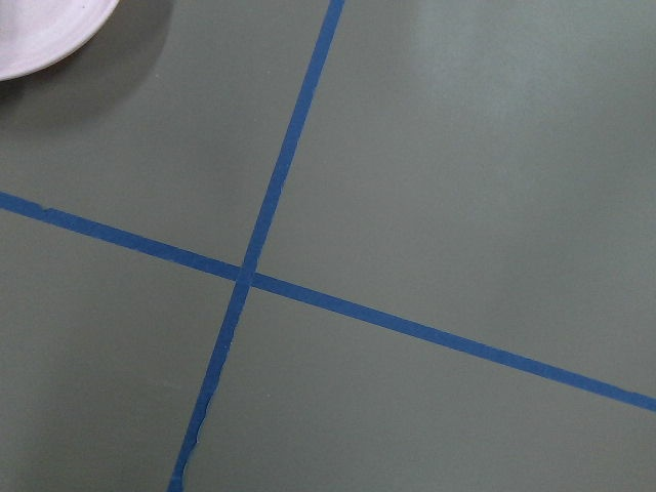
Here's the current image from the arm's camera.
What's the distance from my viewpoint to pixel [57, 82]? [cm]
Looks like 30.6 cm.
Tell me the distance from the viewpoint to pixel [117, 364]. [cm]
About 30.6 cm from the camera.
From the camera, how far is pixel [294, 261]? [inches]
Depth: 12.9 in.
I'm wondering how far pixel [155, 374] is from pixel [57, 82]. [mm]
About 199 mm apart.
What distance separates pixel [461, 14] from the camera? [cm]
It's 35.9 cm away.
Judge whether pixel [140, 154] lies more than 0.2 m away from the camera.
Yes.
